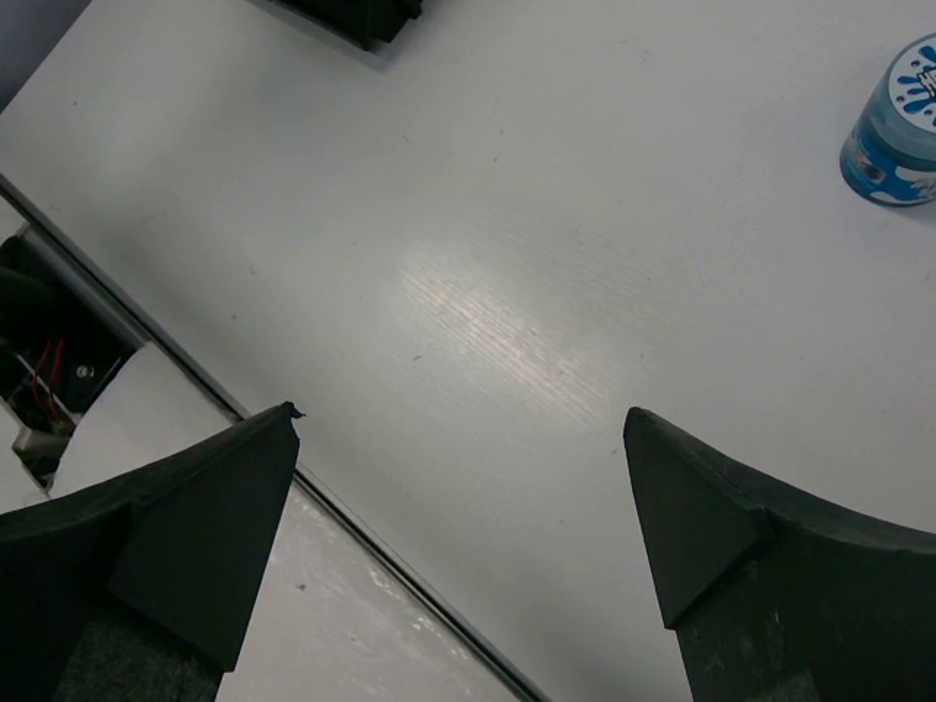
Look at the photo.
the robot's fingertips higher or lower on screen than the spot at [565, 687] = higher
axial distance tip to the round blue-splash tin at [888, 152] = 195 mm
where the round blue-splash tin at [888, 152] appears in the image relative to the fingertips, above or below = above
